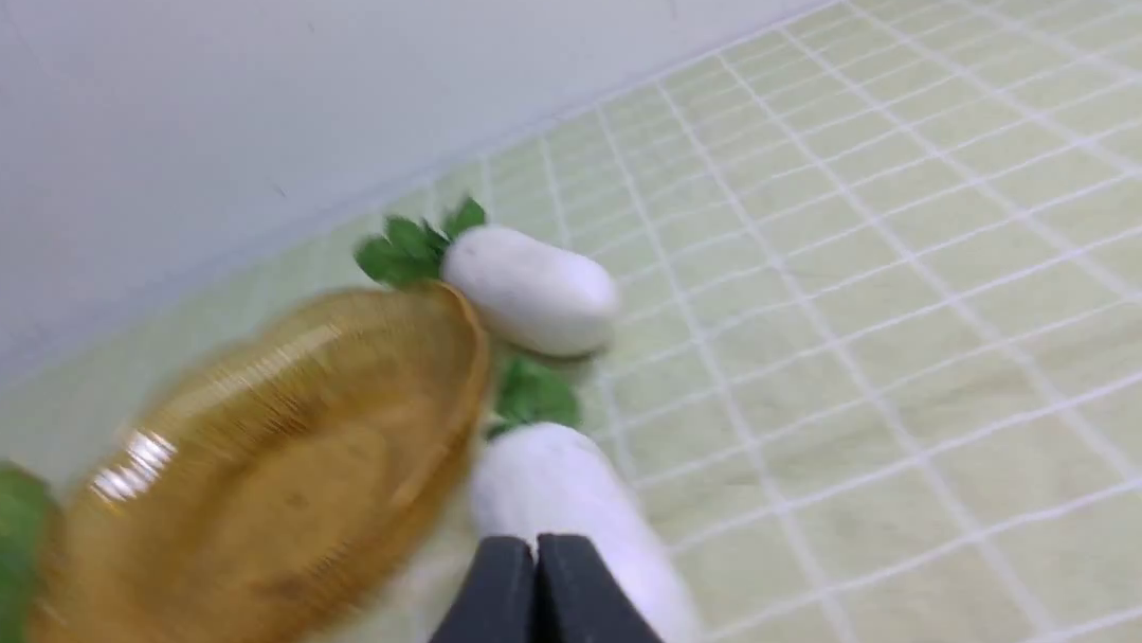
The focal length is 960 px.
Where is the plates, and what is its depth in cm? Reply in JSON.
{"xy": [271, 480], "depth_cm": 51.1}
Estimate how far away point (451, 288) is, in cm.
49.7
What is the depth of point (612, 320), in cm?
45.5
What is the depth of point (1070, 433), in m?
0.309
